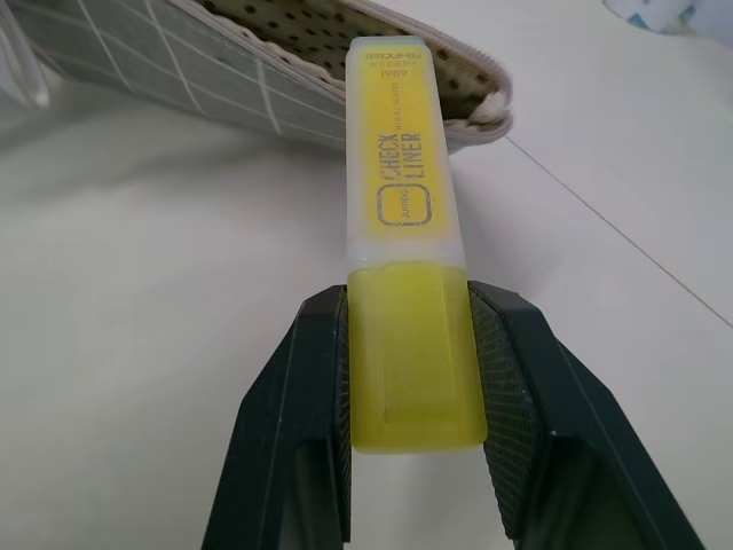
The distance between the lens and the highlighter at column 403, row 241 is ninety-six millimetres.
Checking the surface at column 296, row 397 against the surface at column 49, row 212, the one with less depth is the surface at column 296, row 397.
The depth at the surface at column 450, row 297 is eighty-nine millimetres.
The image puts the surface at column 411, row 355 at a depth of eighty-three millimetres.
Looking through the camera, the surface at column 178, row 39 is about one hundred fifty-five millimetres away.
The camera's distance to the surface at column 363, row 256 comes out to ninety-five millimetres.
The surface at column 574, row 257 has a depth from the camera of two hundred thirty-three millimetres.
